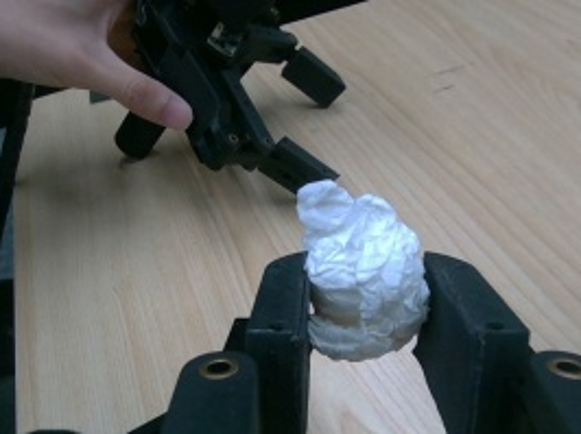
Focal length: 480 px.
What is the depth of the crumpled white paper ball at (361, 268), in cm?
9.1
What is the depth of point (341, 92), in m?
0.347
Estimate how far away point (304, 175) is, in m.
0.255
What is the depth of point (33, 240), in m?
0.277
